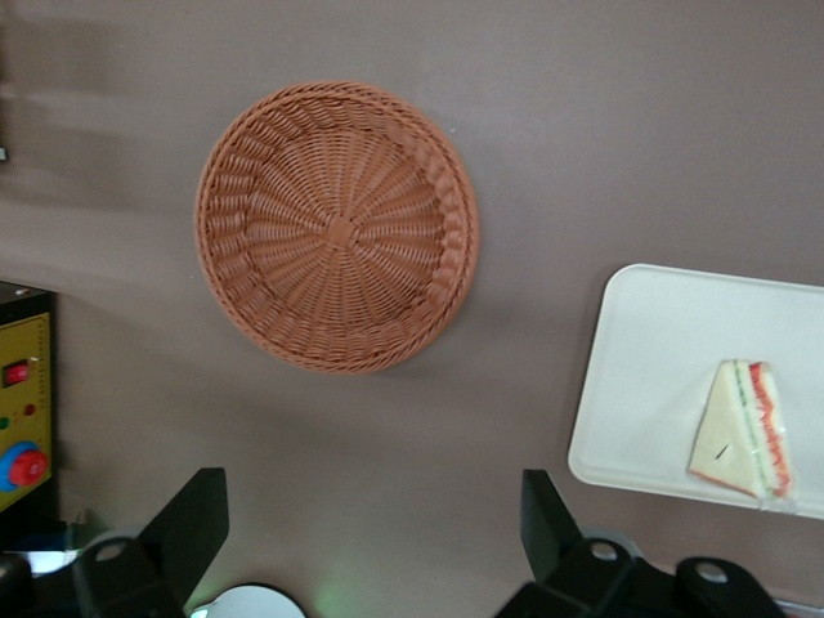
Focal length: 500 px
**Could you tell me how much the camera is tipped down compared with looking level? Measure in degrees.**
75 degrees

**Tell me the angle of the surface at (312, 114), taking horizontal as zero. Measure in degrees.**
60 degrees

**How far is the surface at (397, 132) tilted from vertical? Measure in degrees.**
26 degrees

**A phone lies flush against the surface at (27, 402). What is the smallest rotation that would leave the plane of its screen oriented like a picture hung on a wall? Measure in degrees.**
2 degrees

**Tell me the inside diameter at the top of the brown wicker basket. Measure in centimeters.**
27.2 cm

